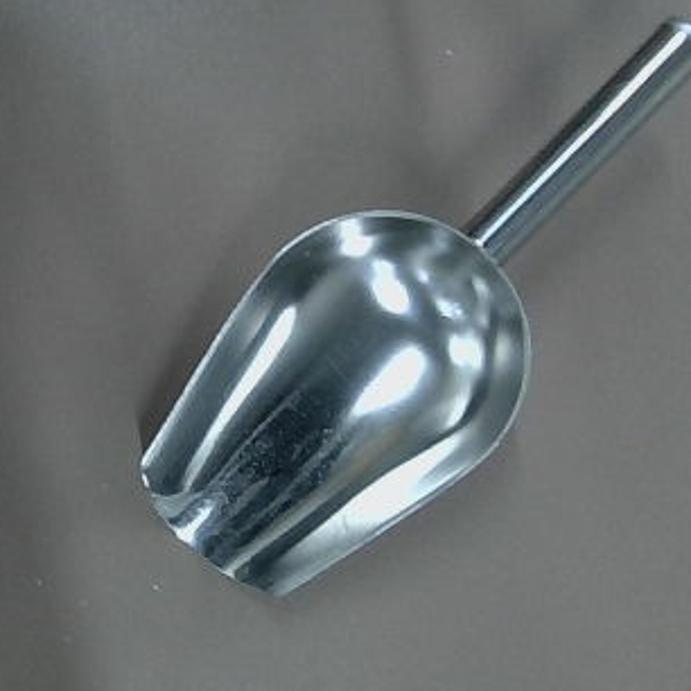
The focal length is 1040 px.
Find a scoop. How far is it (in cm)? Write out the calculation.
Pixel: (362, 375)
Opposite edges: (388, 211), (519, 403)
Size in pixels = sqrt((519 - 388)^2 + (403 - 211)^2) = 232 px
Real size ≈ 7.7 cm
Depth = focal length * real size / size in pixels = 1040 * 7.7 / 232 = 34.5 cm
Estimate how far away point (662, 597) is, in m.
0.39
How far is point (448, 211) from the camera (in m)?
0.38
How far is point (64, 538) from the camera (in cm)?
38.8
